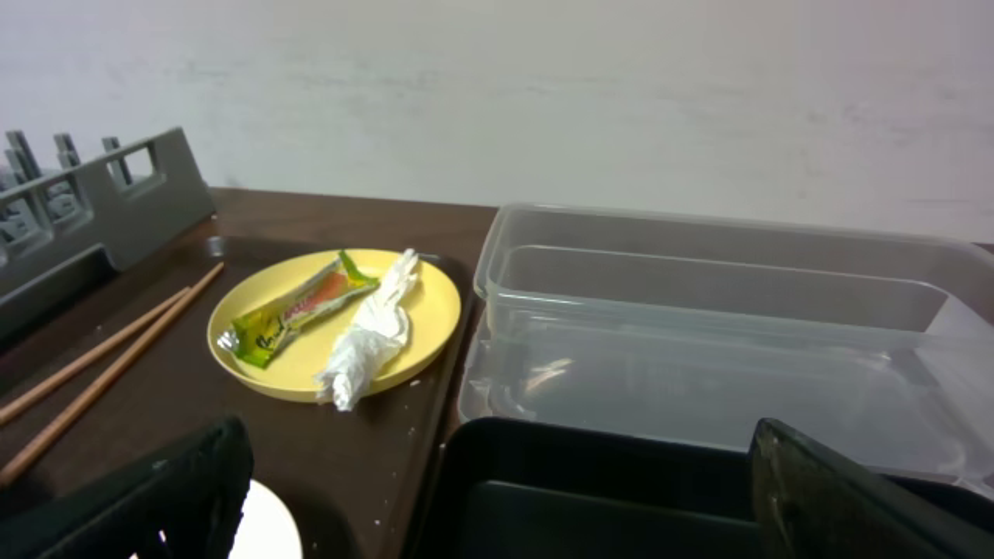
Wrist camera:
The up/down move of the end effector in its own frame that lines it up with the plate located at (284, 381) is 13.4 cm down.
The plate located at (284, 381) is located 28.4 cm from the end effector's fingertips.
